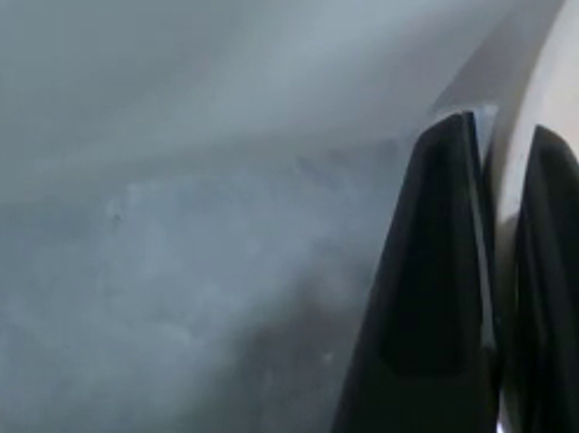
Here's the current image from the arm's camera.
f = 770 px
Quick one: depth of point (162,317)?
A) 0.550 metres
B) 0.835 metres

B

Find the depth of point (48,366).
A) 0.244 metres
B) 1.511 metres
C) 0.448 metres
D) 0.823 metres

D

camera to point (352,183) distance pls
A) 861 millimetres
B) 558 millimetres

A

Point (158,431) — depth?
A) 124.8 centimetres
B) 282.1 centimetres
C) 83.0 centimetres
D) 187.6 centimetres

C

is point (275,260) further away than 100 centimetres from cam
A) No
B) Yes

A

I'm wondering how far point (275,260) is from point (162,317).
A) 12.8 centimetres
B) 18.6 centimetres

A

